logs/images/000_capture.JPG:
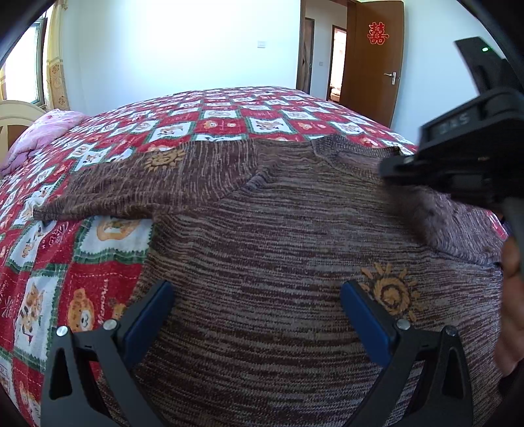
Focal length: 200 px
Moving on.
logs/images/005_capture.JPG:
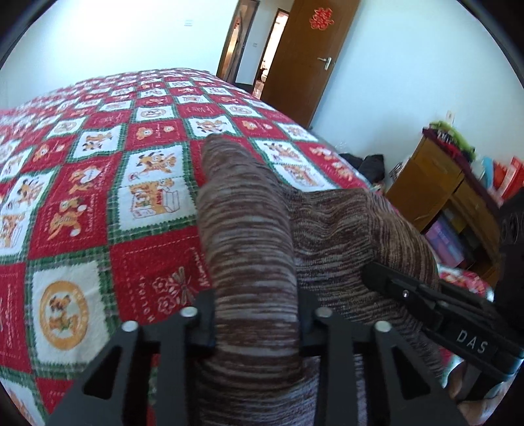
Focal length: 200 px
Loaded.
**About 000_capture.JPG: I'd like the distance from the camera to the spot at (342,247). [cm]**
13.2

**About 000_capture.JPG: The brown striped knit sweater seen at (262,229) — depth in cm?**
14.1

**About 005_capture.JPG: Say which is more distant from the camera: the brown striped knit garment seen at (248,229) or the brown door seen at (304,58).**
brown door

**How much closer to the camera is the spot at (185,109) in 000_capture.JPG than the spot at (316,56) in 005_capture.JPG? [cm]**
99.5

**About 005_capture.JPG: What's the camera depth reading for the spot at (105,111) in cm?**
28.1

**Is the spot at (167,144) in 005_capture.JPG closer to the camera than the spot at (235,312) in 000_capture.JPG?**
No.

